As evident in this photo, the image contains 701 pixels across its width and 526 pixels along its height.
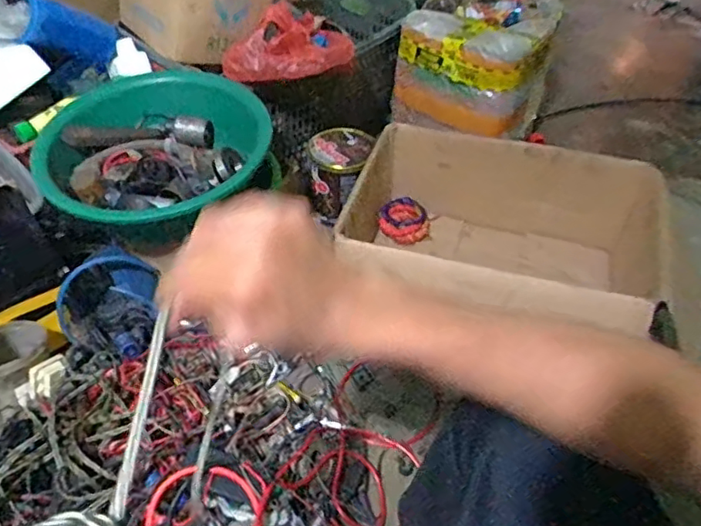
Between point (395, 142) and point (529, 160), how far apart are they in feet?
0.87

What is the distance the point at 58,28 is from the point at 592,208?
1.02 meters

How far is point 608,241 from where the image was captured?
1112mm

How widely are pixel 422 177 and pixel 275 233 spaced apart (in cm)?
92.2

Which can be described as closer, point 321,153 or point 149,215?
point 149,215

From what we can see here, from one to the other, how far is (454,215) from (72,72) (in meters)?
0.81

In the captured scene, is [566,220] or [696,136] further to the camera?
[696,136]

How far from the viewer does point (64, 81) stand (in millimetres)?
1073

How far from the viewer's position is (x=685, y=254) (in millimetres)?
1071

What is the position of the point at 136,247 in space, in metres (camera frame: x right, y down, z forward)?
(-0.357, -0.026, 0.957)

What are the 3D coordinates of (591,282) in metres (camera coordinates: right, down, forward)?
(0.467, 0.038, 1.149)

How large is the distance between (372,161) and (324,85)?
22.2 cm

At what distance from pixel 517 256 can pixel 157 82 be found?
2.460 ft

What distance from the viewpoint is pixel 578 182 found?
1056mm

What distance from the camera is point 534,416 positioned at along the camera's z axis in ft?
1.20

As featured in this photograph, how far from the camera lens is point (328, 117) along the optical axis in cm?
123.7

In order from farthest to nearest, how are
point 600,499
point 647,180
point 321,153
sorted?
1. point 321,153
2. point 647,180
3. point 600,499

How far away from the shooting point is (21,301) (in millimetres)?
903

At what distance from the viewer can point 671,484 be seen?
349 mm

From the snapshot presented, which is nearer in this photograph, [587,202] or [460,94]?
[587,202]

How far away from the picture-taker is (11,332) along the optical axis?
90.2 centimetres

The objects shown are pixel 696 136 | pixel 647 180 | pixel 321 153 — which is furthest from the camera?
pixel 696 136

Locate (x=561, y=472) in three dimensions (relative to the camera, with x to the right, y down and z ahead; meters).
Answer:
(0.142, 0.141, 0.396)
